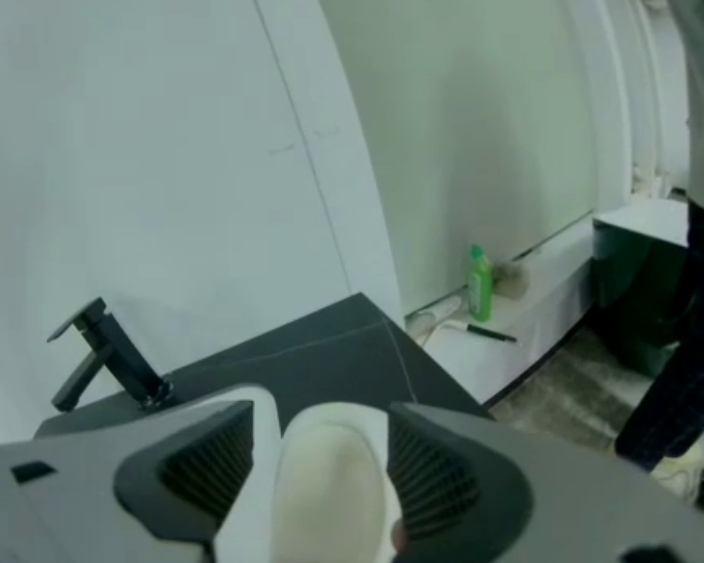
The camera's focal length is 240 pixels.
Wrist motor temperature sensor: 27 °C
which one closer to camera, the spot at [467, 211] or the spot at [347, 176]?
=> the spot at [347, 176]
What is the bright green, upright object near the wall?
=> A green plastic bottle.
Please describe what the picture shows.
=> The picture shows a gripper's dark ribbed fingers in front of a dark countertop with a black faucet and a white basin, with a green bottle and other items on a white ledge and part of a person at the right.
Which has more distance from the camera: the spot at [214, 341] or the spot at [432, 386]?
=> the spot at [214, 341]
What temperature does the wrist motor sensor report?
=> 27 °C.
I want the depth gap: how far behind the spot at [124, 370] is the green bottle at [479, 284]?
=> ~42.0 cm
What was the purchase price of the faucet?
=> The purchase price of the faucet cannot be determined from the photograph.
